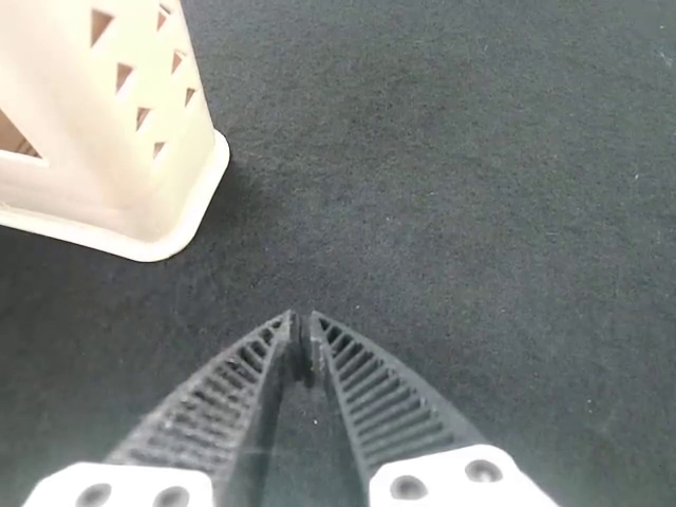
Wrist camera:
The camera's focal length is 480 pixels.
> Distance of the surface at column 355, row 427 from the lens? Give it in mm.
91 mm
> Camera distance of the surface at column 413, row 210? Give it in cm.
19.7 cm
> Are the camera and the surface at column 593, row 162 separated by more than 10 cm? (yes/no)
yes
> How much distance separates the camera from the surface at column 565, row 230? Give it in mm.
194 mm
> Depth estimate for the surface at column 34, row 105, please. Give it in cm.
12.1 cm
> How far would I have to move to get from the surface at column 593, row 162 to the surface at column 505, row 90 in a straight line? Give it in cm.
5.2 cm
